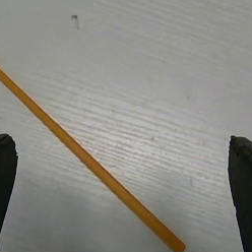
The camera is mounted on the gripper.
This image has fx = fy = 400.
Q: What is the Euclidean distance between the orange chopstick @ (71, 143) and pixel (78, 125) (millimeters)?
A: The distance is about 12 mm.
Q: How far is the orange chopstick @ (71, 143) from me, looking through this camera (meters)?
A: Looks like 0.239 m.
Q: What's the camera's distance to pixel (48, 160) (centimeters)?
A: I'd say 23.8 cm.
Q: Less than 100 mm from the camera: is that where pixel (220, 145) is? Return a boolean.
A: False
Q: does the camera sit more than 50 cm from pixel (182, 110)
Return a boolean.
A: False
